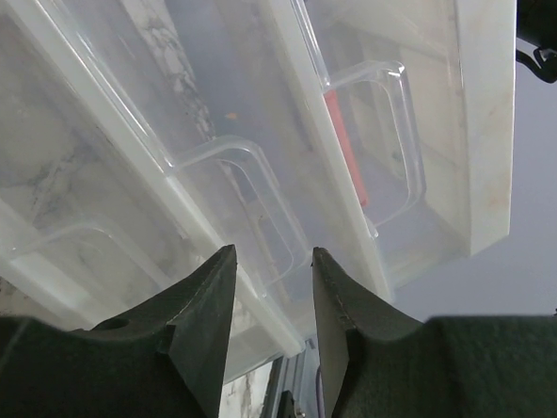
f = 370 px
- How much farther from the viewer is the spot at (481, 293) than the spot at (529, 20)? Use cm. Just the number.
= 36.8
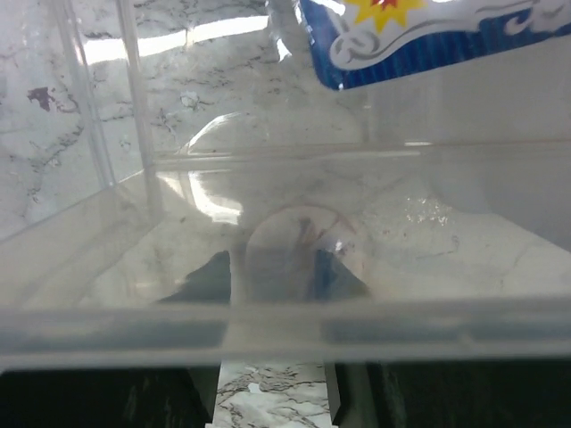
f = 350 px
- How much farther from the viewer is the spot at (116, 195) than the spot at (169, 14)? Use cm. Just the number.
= 2.1
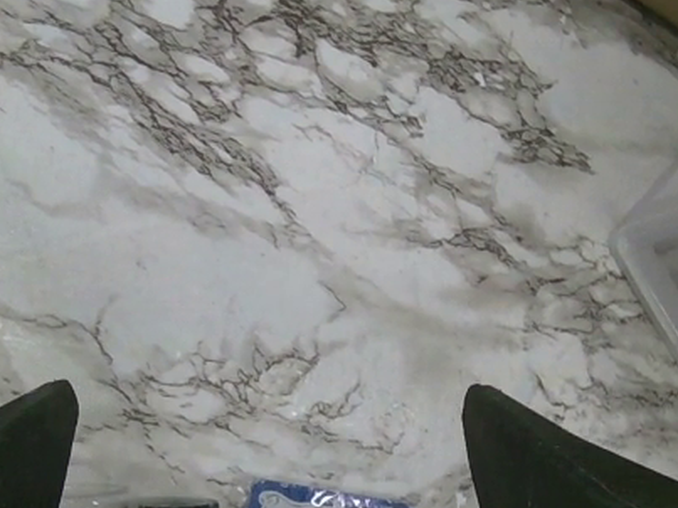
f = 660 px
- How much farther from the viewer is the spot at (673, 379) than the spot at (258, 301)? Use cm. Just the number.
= 11.7
